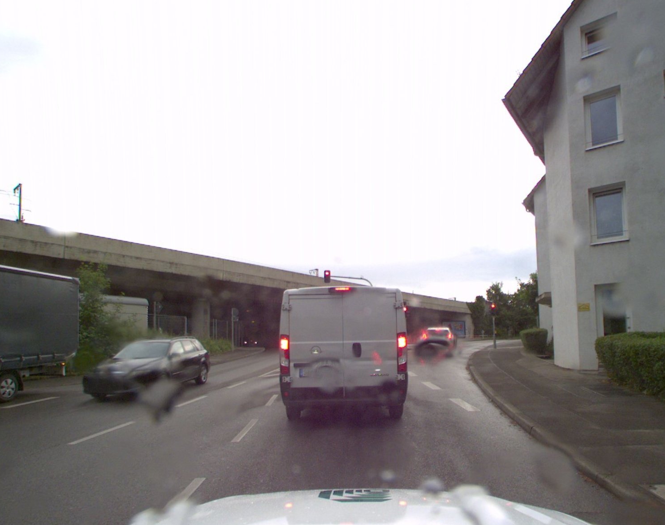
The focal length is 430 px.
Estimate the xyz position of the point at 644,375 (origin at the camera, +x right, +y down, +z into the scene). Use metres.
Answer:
(5.98, 2.13, 7.88)

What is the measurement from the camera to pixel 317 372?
22.0 feet

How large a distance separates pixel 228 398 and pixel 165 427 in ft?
10.1

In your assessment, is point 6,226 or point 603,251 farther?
point 6,226

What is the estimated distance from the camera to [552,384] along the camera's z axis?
31.5 feet

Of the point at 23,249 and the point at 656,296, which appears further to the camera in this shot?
the point at 23,249

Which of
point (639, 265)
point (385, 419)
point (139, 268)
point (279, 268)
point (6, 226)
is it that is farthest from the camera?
point (279, 268)

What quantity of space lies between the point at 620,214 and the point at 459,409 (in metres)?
8.29

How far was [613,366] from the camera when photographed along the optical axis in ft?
30.9

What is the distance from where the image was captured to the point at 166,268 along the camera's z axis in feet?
106

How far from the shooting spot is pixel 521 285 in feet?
108

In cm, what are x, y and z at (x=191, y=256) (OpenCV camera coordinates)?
(-1066, -22, 3400)

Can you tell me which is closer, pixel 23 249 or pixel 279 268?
pixel 23 249

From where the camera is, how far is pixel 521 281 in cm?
3278

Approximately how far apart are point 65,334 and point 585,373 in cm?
1462

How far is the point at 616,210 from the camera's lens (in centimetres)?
1235

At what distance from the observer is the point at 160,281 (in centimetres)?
3447

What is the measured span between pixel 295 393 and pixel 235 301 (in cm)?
3686

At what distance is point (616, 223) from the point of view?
484 inches

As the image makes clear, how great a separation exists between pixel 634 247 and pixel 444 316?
59.1m

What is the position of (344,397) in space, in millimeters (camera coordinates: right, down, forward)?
(197, 2090, 6580)

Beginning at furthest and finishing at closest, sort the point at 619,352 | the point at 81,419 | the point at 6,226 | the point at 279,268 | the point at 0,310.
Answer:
1. the point at 279,268
2. the point at 6,226
3. the point at 0,310
4. the point at 619,352
5. the point at 81,419

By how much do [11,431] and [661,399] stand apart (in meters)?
11.0
